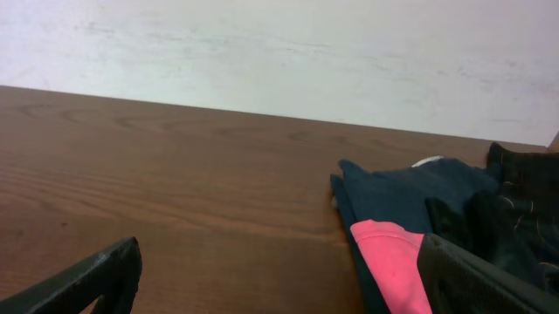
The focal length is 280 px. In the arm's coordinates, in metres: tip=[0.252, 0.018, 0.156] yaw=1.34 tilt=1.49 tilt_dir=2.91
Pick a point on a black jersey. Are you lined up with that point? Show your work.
Black jersey: at (515, 205)
Going straight down, the gripper lands: below the image
Offset right in the image ≈ 0.274 m
Offset up in the image ≈ 0.184 m
Image right, in the arm's axes = (cos(yaw), sin(yaw)) = (cos(1.34), sin(1.34)) = (0.229, 0.973)
Image up, in the arm's axes = (-sin(yaw), cos(yaw)) = (-0.973, 0.229)
Move = offset right × image right + offset up × image up = 0.274 × (0.229, 0.973) + 0.184 × (-0.973, 0.229) = (-0.116, 0.309) m
Goal = tip + move = (0.252, 0.018) + (-0.116, 0.309) = (0.136, 0.327) m
Distance to move = √((-0.116)² + 0.309²) = 0.330 m
Lined up (within 0.02 m)? 0.330 ≥ 0.02, so no
